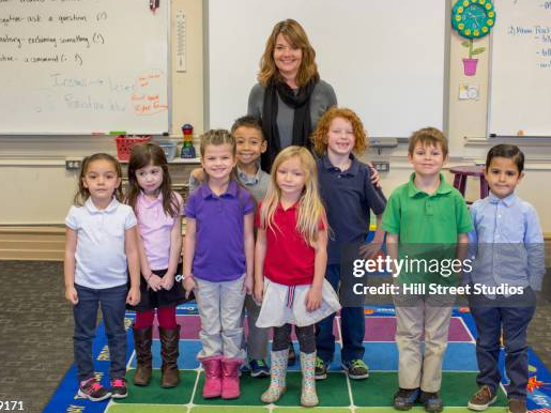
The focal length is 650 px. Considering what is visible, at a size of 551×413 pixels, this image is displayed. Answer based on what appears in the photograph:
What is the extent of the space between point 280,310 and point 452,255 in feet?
2.14

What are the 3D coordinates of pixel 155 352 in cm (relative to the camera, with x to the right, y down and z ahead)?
(-54, 66, 292)

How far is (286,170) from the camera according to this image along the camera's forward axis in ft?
7.70

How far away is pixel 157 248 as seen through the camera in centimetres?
251

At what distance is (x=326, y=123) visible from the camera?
99.2 inches

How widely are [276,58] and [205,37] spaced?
1677mm

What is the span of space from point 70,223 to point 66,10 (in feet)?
7.85

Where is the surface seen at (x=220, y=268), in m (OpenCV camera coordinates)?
(-0.20, 0.23, 2.42)

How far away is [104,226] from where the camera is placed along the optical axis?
7.88 ft

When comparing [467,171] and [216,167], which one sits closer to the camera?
[216,167]

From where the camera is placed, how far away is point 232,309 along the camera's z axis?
247cm

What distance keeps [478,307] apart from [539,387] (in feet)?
1.84

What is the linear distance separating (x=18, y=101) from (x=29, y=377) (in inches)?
91.2

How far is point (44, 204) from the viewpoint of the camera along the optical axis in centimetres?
454

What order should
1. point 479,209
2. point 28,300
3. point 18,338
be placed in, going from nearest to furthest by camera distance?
point 479,209
point 18,338
point 28,300

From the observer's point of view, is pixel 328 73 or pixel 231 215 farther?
pixel 328 73

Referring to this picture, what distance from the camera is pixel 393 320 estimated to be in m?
3.38

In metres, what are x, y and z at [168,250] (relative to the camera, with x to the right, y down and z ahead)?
(-0.42, 0.17, 2.53)

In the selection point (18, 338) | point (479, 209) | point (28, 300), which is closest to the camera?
point (479, 209)

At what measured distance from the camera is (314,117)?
2.71m

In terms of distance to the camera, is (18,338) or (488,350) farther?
(18,338)

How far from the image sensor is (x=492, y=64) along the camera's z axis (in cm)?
421

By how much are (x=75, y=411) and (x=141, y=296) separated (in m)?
0.48
